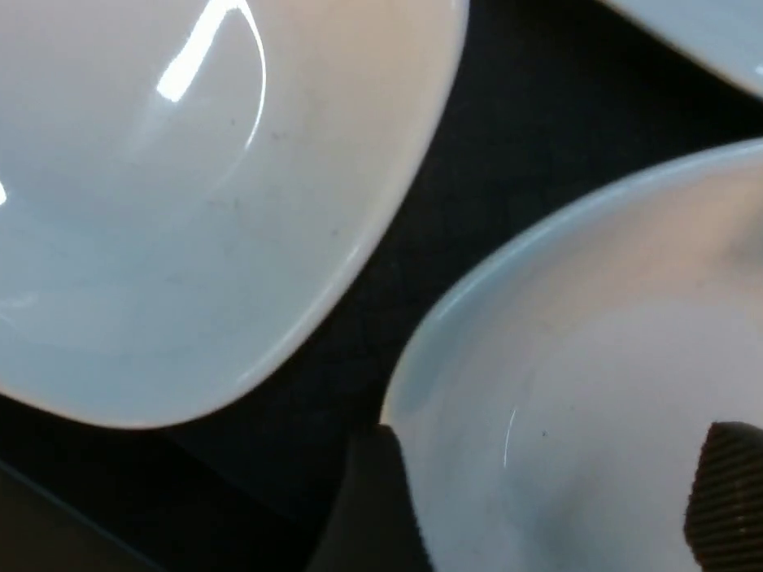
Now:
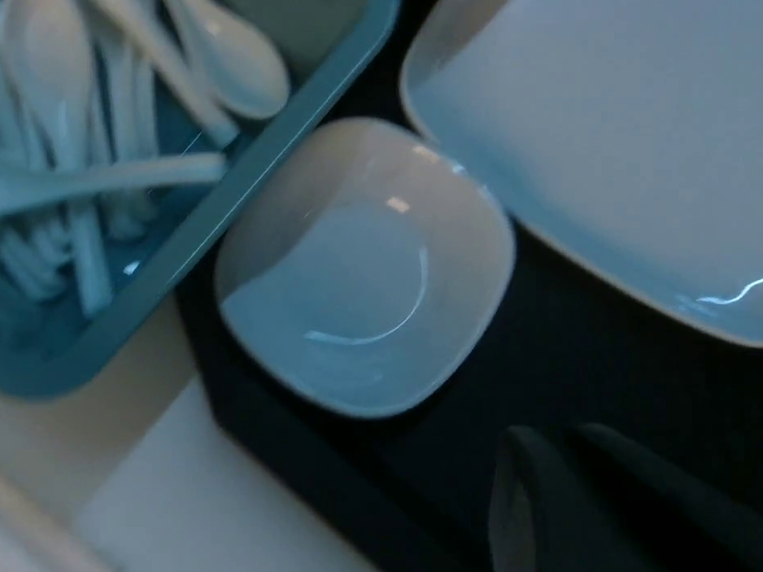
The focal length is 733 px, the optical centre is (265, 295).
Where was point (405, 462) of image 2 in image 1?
[228, 486]
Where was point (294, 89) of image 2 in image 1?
out of view
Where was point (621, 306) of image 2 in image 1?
[707, 112]
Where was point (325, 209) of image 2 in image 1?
out of view
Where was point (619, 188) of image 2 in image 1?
out of view
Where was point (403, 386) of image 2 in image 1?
[185, 365]
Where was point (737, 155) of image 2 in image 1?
out of view
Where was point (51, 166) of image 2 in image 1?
out of view
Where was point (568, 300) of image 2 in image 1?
[583, 109]
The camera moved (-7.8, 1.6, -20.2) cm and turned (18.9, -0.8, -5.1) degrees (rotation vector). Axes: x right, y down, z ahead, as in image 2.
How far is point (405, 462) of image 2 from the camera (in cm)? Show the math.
Match in image 1: (228, 486)
Lens distortion: small
Corrected for the turn = (228, 486) rotated by (-18.9, 0.8, 5.1) degrees = (202, 775)
Parallax in y = 775 - 462 = 313 px
Pixels from centre = 775 - 295 = 480 px
Depth = (focal length * move down - pixels from centre * move ahead) / parallax = (733 * 1.6 - 480 * (-20.2)) / 313 = (1172.8 - (-9696)) / 313 = 10868.8 / 313 = 34.7 cm
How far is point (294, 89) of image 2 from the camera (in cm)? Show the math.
Match in image 1: out of view, so can't triangulate
Depth by eye: about 38.3 cm
